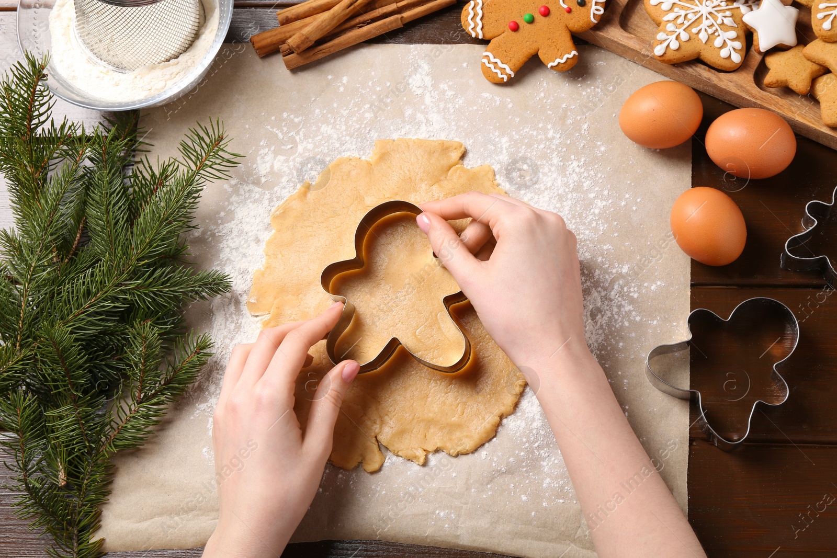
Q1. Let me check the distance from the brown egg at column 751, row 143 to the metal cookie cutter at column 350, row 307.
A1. Just about 10.6 inches.

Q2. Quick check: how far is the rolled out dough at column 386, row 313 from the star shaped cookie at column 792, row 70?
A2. I get 12.0 inches.

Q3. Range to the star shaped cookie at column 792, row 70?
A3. Close to 16.5 inches.

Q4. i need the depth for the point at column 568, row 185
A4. I'd estimate 17.5 inches.

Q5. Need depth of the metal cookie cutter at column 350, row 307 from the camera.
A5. It's roughly 16.3 inches from the lens.

